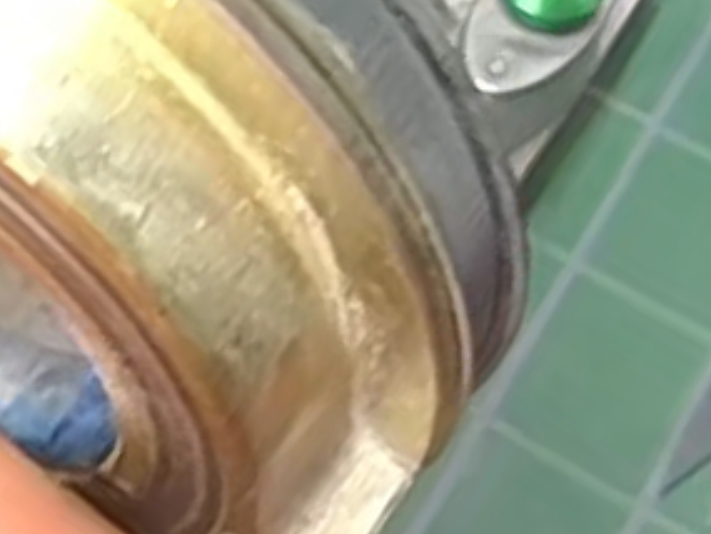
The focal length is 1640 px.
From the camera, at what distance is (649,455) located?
364 mm

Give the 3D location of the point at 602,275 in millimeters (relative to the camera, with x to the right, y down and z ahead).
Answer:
(56, 2, 384)

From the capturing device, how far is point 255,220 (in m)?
0.169

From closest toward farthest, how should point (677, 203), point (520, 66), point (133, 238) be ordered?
point (133, 238) < point (520, 66) < point (677, 203)

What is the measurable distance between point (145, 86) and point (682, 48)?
0.928 feet

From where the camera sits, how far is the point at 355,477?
0.654ft

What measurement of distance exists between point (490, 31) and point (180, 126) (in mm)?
206

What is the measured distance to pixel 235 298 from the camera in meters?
0.167

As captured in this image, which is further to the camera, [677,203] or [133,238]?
[677,203]

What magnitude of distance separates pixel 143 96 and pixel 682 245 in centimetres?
25.2

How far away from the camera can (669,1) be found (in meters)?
0.431

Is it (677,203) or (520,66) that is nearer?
(520,66)

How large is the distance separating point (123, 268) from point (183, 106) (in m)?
0.018

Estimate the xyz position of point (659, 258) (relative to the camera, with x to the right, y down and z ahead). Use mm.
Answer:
(70, -2, 391)

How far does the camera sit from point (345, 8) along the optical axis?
0.166 m

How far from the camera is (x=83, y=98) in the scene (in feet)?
0.521

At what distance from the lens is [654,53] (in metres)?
0.423

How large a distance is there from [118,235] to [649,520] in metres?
0.221

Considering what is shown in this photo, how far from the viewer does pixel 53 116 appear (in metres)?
0.156

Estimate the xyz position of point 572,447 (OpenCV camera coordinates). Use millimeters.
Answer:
(46, 39, 361)

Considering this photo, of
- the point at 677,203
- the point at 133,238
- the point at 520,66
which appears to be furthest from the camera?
the point at 677,203

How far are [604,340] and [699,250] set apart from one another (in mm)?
36
